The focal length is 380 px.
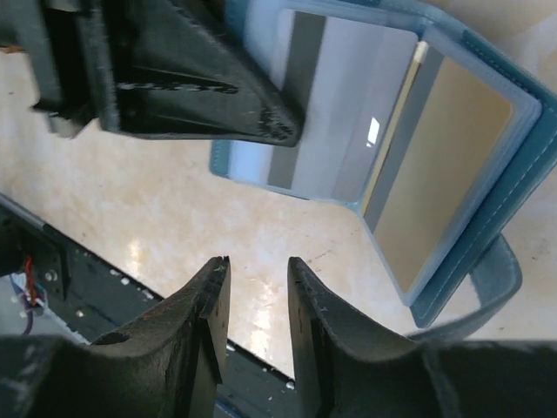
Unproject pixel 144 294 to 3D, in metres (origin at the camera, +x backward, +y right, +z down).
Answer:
(-0.342, -0.124, 0.079)

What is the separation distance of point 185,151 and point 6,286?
43.8 centimetres

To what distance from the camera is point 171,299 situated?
0.319ft

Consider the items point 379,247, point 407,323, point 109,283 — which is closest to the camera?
point 379,247

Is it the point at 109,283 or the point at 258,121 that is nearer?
the point at 258,121

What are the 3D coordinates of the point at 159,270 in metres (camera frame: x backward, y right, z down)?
(-0.322, -0.103, 0.053)

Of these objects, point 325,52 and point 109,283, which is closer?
point 325,52

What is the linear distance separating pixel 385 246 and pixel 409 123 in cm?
5.7

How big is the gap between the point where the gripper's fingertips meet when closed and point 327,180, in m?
0.07

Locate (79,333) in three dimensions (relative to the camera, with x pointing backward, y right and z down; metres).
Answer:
(-0.425, -0.231, 0.145)

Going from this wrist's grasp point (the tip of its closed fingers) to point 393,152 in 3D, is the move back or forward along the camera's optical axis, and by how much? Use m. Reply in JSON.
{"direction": "forward", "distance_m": 0.019}

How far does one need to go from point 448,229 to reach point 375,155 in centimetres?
6.0

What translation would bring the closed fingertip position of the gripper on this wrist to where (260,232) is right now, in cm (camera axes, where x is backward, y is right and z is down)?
(-10.1, -0.3, -0.6)

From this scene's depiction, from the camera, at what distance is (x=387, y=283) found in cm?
21.1

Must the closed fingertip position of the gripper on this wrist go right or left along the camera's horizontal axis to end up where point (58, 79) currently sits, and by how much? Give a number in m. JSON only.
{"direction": "left", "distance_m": 0.072}

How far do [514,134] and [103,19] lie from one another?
5.34 inches

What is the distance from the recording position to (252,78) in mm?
150

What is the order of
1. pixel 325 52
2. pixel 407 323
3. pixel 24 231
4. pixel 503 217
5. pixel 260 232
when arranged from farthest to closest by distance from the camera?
pixel 24 231
pixel 260 232
pixel 407 323
pixel 325 52
pixel 503 217

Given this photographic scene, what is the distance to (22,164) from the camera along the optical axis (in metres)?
0.41

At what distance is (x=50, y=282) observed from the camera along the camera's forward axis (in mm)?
423

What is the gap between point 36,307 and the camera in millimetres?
475

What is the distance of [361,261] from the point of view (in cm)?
21.5

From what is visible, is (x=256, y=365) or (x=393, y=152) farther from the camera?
(x=256, y=365)

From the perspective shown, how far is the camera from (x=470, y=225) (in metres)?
0.13

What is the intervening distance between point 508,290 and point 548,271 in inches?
2.79

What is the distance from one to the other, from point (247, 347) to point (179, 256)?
89mm

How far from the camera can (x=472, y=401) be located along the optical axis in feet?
0.10
